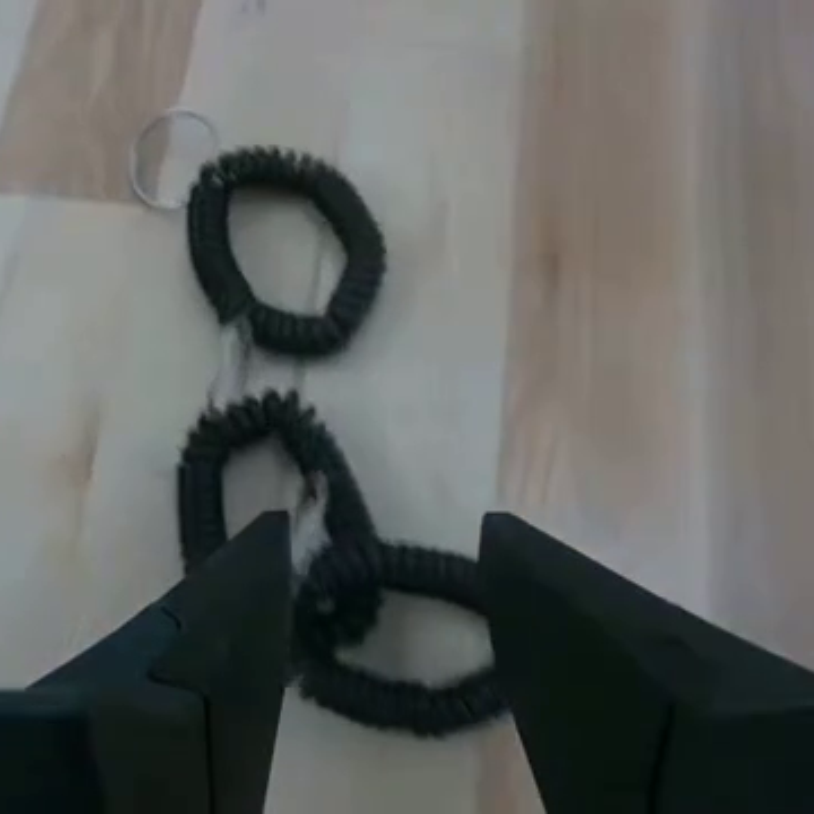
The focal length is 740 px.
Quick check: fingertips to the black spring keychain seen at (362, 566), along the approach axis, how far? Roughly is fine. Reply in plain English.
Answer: Counting only the direction the gripper points, the black spring keychain seen at (362, 566) is ahead of the jaw tips by 2 cm.
